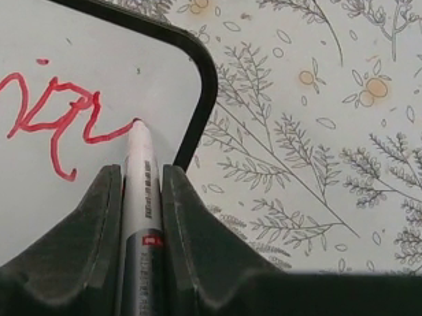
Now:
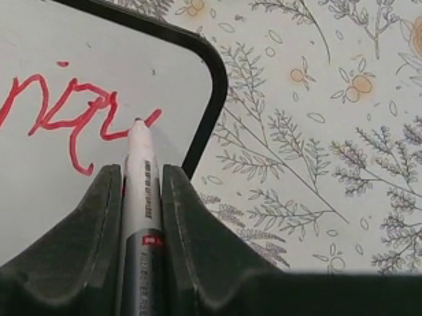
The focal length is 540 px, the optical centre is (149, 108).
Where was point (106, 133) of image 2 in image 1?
[89, 136]
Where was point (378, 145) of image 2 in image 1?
[394, 154]
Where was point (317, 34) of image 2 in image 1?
[328, 34]
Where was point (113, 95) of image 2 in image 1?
[95, 95]
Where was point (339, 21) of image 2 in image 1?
[353, 20]
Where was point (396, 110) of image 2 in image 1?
[414, 115]
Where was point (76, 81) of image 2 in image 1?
[56, 80]
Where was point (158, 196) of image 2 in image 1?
on the gripper
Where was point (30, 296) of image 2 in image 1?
on the gripper
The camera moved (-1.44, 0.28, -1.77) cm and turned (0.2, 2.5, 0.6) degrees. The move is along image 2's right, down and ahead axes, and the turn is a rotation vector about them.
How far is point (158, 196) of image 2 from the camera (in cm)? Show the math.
Match in image 1: it moves with the camera, so can't triangulate
Estimated depth ≈ 13.1 cm
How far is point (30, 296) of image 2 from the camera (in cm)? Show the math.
Match in image 1: it moves with the camera, so can't triangulate
Estimated depth ≈ 4.2 cm
